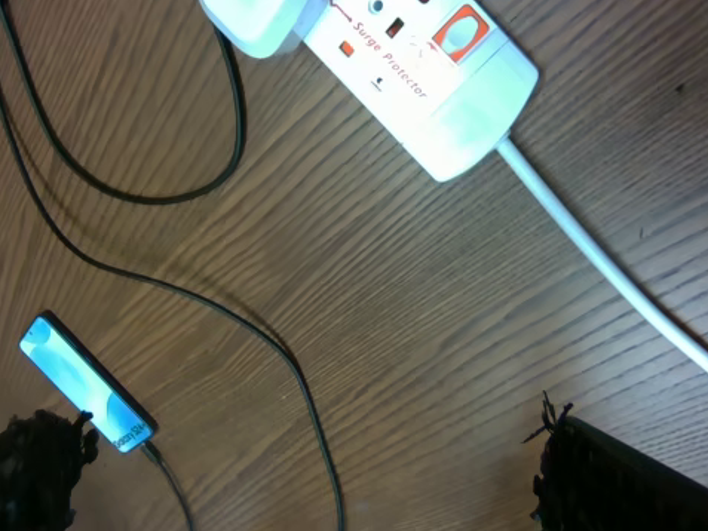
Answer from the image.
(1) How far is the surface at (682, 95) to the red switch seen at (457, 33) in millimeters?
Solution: 103
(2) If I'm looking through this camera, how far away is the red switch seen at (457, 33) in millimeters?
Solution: 215
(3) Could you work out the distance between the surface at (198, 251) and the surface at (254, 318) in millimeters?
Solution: 65
